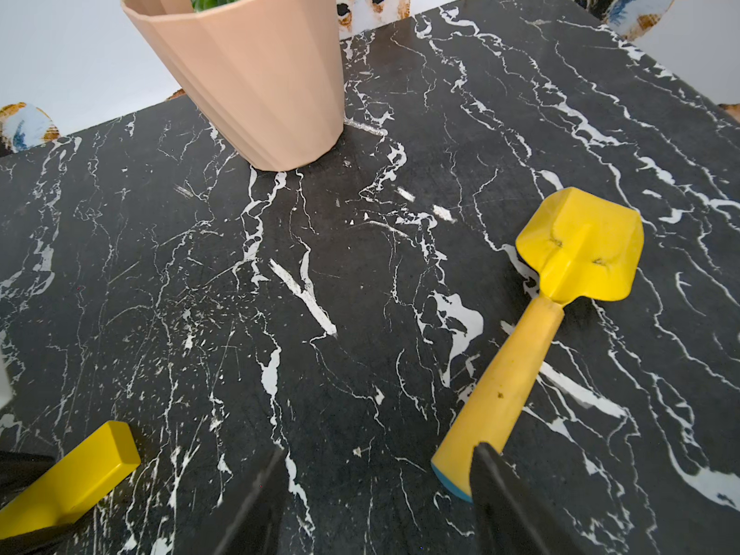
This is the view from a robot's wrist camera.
the yellow toy shovel left/right of gripper ... Right
the yellow block at (x=95, y=467) alignment move from the gripper axis ... Left 160 mm, then down 76 mm
sensor-to-yellow toy shovel distance ... 181 mm
the yellow block at (x=95, y=467) depth estimate ... 173 mm
